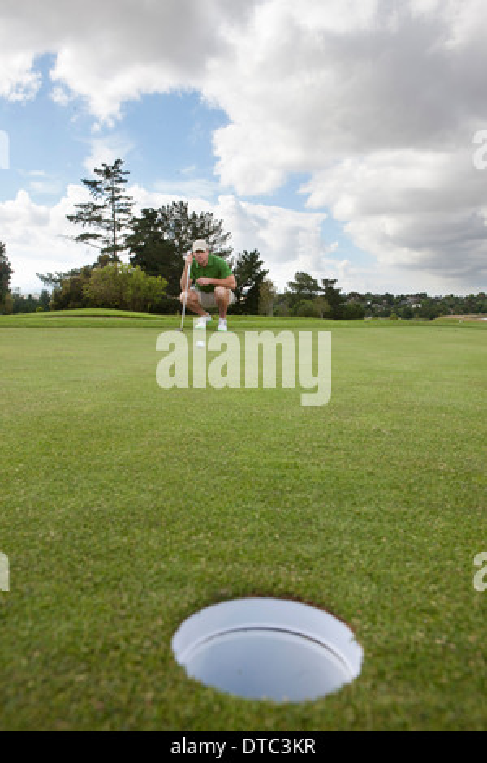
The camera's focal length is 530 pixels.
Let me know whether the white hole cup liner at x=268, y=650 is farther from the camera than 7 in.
yes
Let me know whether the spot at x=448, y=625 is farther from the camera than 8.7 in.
yes
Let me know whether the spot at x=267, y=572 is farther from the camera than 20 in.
no
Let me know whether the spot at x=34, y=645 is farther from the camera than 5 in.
yes
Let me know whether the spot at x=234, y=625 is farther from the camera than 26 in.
no
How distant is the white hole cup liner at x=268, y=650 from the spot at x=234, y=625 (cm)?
2.7
